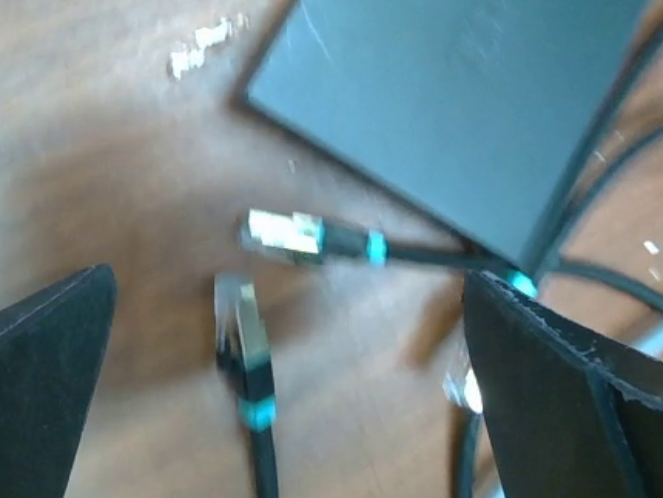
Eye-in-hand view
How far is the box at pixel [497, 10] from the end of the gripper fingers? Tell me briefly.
approx 4.0 in
